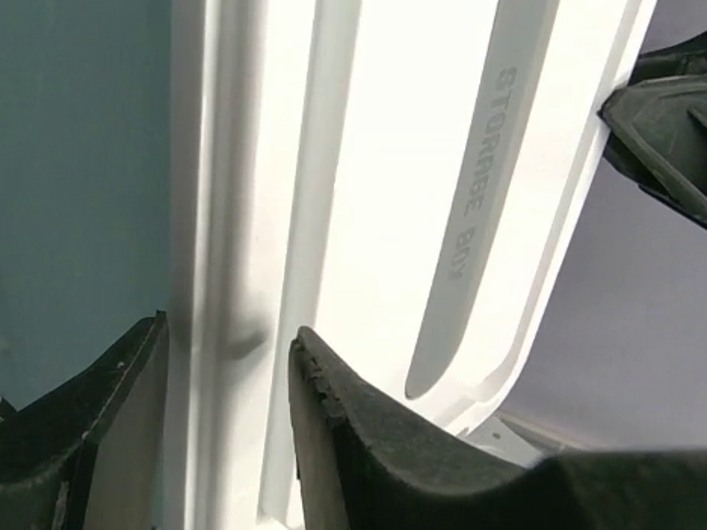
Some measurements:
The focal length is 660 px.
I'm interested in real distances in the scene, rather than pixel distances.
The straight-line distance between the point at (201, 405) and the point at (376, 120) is 3.2 inches.
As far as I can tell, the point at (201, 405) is 5.8 inches from the camera.
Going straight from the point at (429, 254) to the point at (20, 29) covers 5.5 inches.
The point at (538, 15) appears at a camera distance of 8.1 inches.
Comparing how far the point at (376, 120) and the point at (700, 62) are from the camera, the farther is the point at (700, 62).
